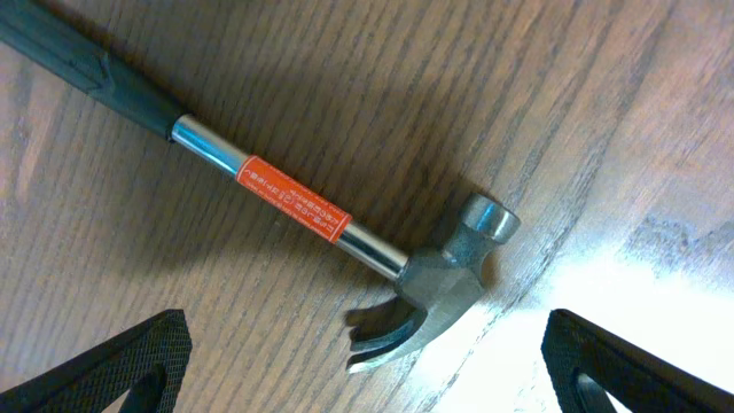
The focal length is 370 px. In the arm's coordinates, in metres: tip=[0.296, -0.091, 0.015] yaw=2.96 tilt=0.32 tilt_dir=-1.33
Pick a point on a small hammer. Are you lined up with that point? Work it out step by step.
Small hammer: at (437, 275)
Going straight down, the gripper lands at: (375, 298)
Gap right in the image ≈ 0.019 m
Gap up in the image ≈ 0.014 m
Image right, in the arm's axes = (cos(yaw), sin(yaw)) = (cos(2.96), sin(2.96)) = (-0.984, 0.181)
Image up, in the arm's axes = (-sin(yaw), cos(yaw)) = (-0.181, -0.984)
Move = gap right × image right + gap up × image up = 0.019 × (-0.984, 0.181) + 0.014 × (-0.181, -0.984) = (-0.021, -0.010) m
Target = tip + move = (0.296, -0.091) + (-0.021, -0.010) = (0.275, -0.101) m
Length of the move = √((-0.021)² + (-0.010)²) = 0.023 m
Lined up (within 0.02 m)? 0.023 ≥ 0.02, so no
